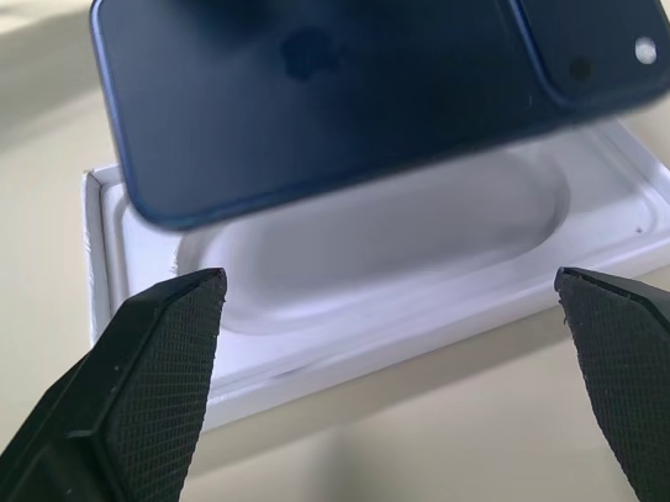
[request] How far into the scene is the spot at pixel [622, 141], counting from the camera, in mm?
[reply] Close to 162 millimetres.
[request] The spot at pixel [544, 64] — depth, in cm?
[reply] Approximately 12.2 centimetres.
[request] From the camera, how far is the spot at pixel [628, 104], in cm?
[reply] Somewhere near 12.6 centimetres.
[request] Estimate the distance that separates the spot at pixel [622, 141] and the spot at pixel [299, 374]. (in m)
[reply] approx 0.132 metres
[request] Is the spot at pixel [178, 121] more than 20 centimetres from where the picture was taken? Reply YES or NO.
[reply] NO.
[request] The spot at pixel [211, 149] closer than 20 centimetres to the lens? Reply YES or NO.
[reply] YES.
